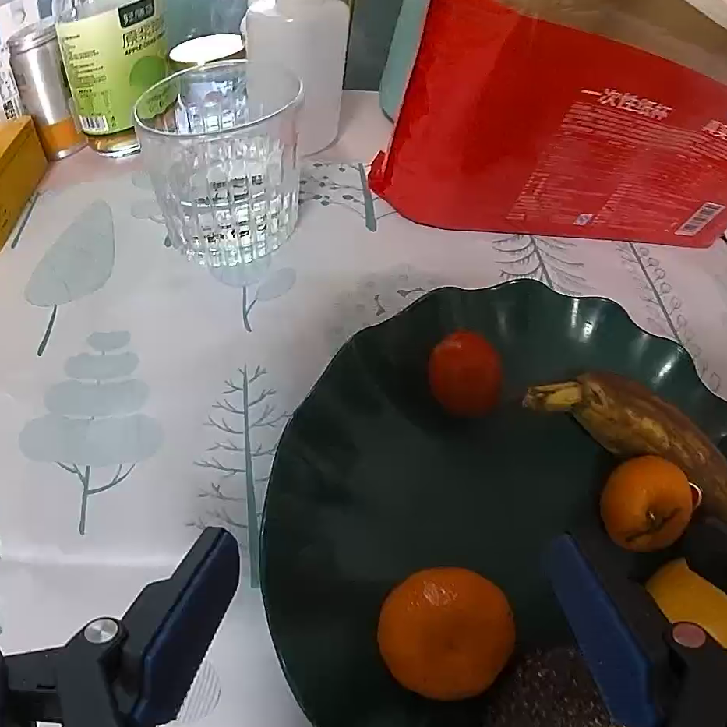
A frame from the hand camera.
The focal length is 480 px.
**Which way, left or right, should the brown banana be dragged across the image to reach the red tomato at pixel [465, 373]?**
left

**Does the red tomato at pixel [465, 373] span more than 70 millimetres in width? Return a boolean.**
False

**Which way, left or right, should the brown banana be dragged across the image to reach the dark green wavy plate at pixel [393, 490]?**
left

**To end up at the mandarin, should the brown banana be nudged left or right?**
left

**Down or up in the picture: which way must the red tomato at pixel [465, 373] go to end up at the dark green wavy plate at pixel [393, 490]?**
down

